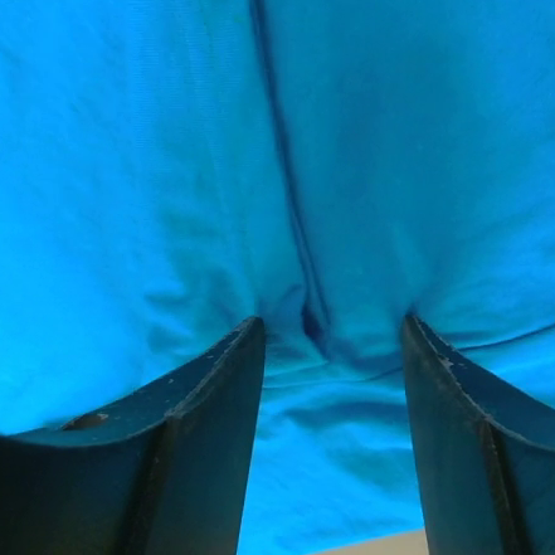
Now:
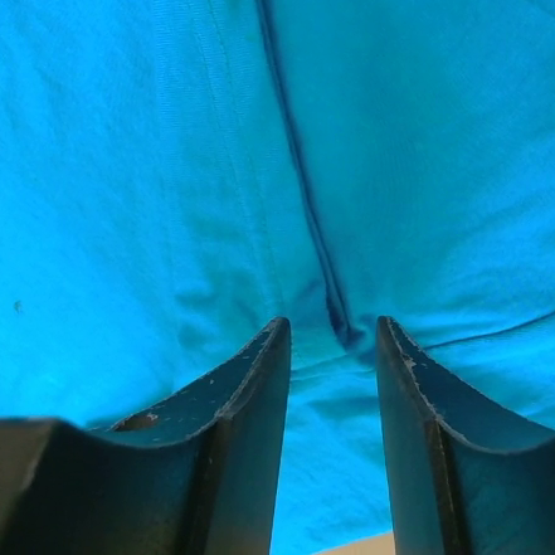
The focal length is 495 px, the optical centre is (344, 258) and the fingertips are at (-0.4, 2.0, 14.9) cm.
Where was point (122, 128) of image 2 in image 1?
[90, 111]
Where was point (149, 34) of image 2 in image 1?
[122, 8]
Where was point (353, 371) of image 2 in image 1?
[340, 380]
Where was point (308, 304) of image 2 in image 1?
[288, 308]
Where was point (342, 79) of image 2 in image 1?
[339, 68]
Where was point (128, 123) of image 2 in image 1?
[97, 106]
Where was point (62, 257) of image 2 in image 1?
[20, 249]
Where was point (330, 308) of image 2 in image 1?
[308, 315]
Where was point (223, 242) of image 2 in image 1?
[199, 240]
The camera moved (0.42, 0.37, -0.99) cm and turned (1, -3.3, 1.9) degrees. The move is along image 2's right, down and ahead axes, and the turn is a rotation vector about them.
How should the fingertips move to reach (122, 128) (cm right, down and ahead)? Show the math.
Match in image 1: (90, 111)
Lens distortion: small
With the camera's turn undone = (90, 111) rotated by (-1, 3.3, -1.9) degrees = (122, 132)
Shift in y = 132 - 128 = 4 px, too small to triangulate
Depth ≈ 15.5 cm
Right of the camera = (x - centre x) · depth / focal length = (122 - 344) · 15.5 / 495 = -7.0 cm
Down from the camera = (y - centre y) · depth / focal length = (128 - 258) · 15.5 / 495 = -4.1 cm
Offset = (right, down, depth) - fingertips = (-7.0, -4.1, 15.5) - (-0.4, 2.0, 14.9) = (-6.6, -6.1, 0.6) cm
Between the fingers? no
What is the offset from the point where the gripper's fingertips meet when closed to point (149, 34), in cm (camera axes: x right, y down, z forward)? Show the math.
Match in image 1: (122, 8)
Lens distortion: small
With the camera's turn undone = (122, 8) rotated by (-1, 3.3, -1.9) degrees = (149, 31)
Shift in y = 31 - 34 = -3 px, too small to triangulate
Depth ≈ 13.9 cm
Right of the camera ≈ -5.6 cm
Down from the camera ≈ -6.4 cm
Offset = (right, down, depth) - fingertips = (-5.6, -6.4, 13.9) - (-0.4, 2.0, 14.9) = (-5.2, -8.4, -1.0) cm
Between the fingers? no
